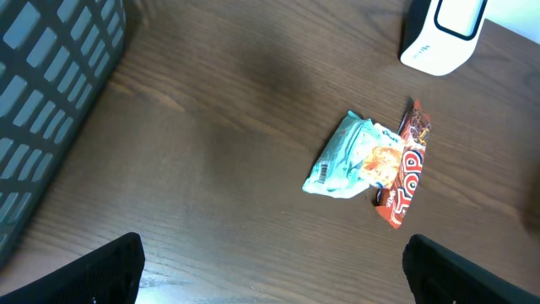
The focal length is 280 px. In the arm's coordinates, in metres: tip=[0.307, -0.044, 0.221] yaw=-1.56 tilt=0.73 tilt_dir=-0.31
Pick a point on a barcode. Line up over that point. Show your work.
Barcode: at (323, 165)
Spot straight below the gripper: (216, 225)
Offset right in the image ≈ 0.122 m
Offset up in the image ≈ 0.073 m
Image right, in the arm's axes = (cos(yaw), sin(yaw)) = (cos(-1.56), sin(-1.56)) = (0.011, -1.000)
Image up, in the arm's axes = (-sin(yaw), cos(yaw)) = (1.000, 0.011)
Move = offset right × image right + offset up × image up = 0.122 × (0.011, -1.000) + 0.073 × (1.000, 0.011) = (0.074, -0.121) m
Target = tip + move = (0.307, -0.044) + (0.074, -0.121) = (0.381, -0.165) m
Distance to move = √(0.074² + (-0.121)²) = 0.142 m
Lined up already (within 0.02 m)? 0.142 ≥ 0.02, so no
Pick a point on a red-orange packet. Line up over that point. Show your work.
Red-orange packet: at (394, 198)
Spot straight below the gripper: (216, 225)
Offset right in the image ≈ 0.220 m
Offset up in the image ≈ 0.036 m
Image right, in the arm's axes = (cos(yaw), sin(yaw)) = (cos(-1.56), sin(-1.56)) = (0.011, -1.000)
Image up, in the arm's axes = (-sin(yaw), cos(yaw)) = (1.000, 0.011)
Move = offset right × image right + offset up × image up = 0.220 × (0.011, -1.000) + 0.036 × (1.000, 0.011) = (0.038, -0.220) m
Target = tip + move = (0.307, -0.044) + (0.038, -0.220) = (0.345, -0.264) m
Distance to move = √(0.038² + (-0.220)²) = 0.223 m
Lined up already (within 0.02 m)? 0.223 ≥ 0.02, so no
